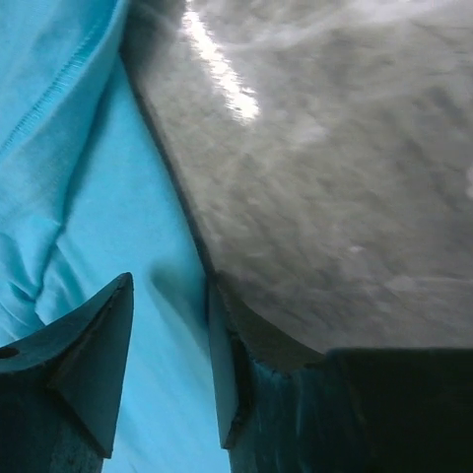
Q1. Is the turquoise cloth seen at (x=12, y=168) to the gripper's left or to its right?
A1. left

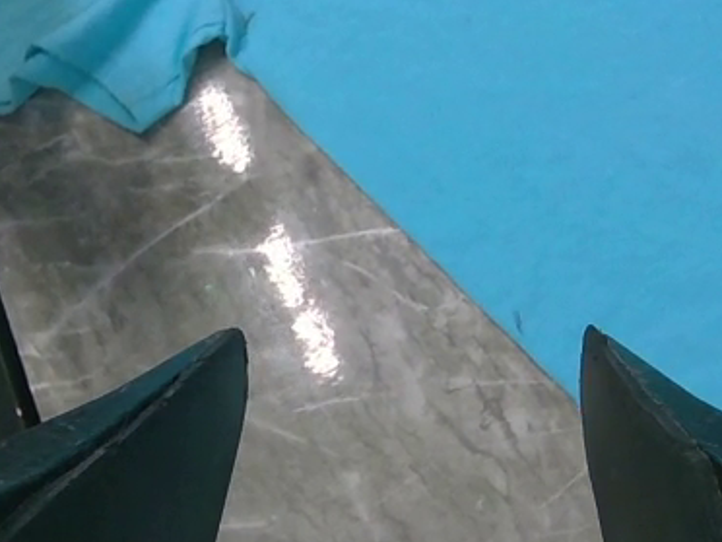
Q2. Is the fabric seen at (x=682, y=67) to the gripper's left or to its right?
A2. right

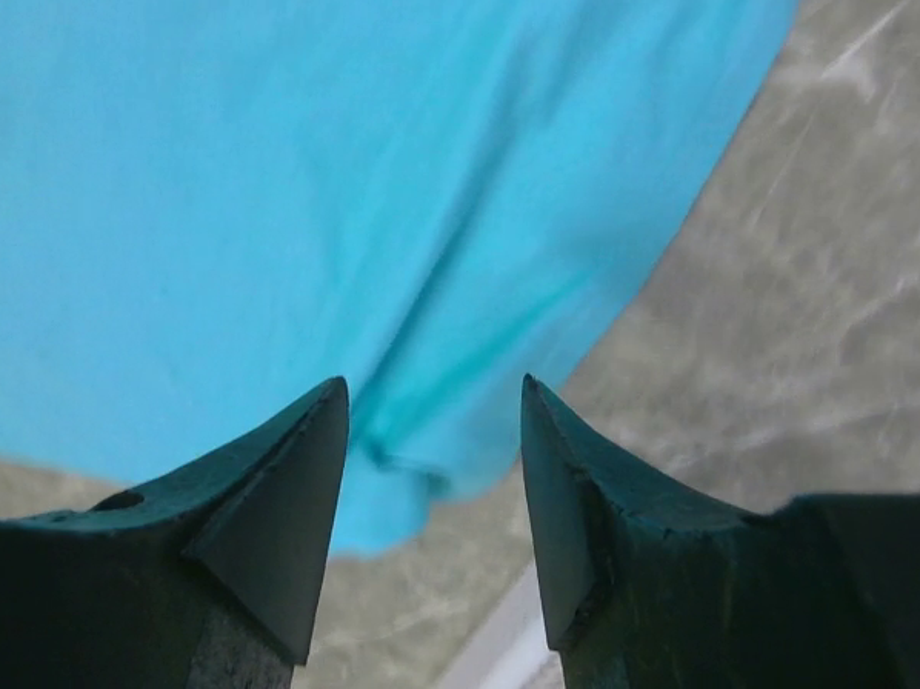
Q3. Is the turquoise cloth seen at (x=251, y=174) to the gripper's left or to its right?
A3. left

